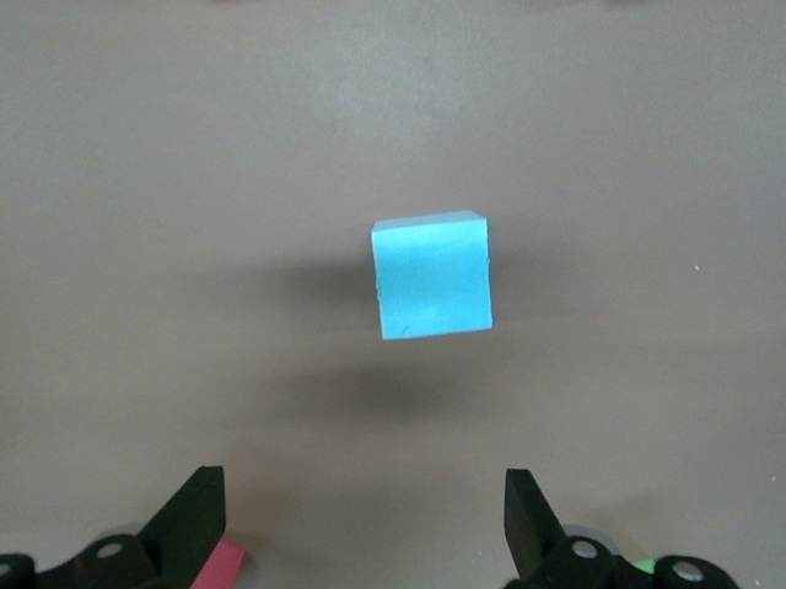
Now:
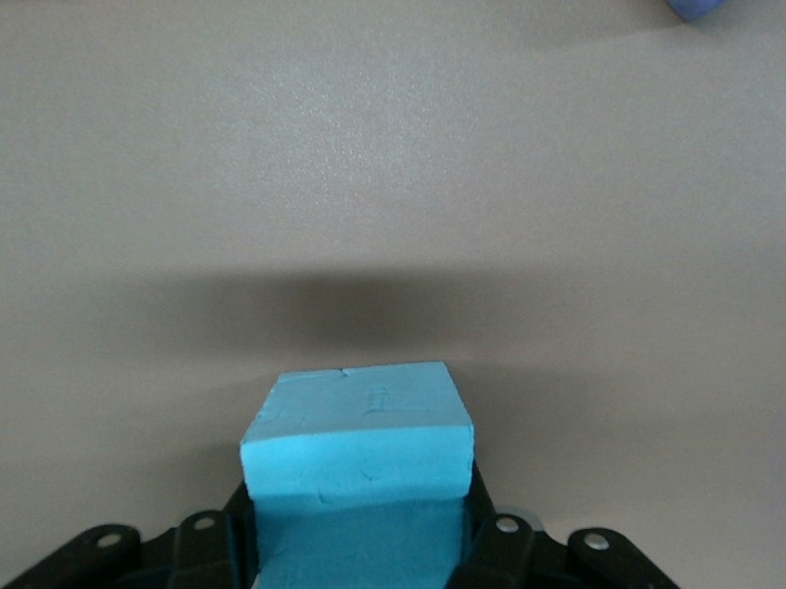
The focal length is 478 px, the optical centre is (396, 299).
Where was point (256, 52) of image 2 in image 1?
[361, 25]
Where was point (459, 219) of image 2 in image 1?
[480, 122]
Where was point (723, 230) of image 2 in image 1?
[648, 125]
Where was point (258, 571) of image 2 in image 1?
[376, 298]
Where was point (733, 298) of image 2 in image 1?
[655, 170]
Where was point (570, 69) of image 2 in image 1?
[547, 26]
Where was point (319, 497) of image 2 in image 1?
[407, 256]
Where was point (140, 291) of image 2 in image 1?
[295, 169]
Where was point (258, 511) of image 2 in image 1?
[377, 263]
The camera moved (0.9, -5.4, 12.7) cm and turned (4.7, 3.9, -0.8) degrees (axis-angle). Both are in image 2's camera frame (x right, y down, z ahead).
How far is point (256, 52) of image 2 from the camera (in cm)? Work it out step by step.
In image 1: (361, 25)
Lens distortion: small
Corrected for the turn = (361, 25) rotated by (-4.7, -3.9, 0.8) degrees = (334, 73)
Parallax in x = 334 - 256 = 78 px
Pixels from centre = 334 - 396 = -62 px
Depth = (focal length · move right - pixels from centre · move ahead) / parallax = (478 · 0.9 - (-62) · 12.7) / 78 = (430.2 - (-787.4)) / 78 = 1217.6 / 78 = 15.6 cm
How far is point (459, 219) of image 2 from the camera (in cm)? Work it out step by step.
In image 1: (480, 122)
Lens distortion: small
Corrected for the turn = (480, 122) rotated by (-4.7, -3.9, 0.8) degrees = (447, 168)
Parallax in y = 168 - 219 = -51 px
Pixels from centre = 168 - 299 = -131 px
Depth = (focal length · move down - pixels from centre · move ahead) / parallax = (478 · (-5.4) - (-131) · 12.7) / (-51) = (-2581.2 - (-1663.7)) / (-51) = -917.5 / (-51) = 18.0 cm
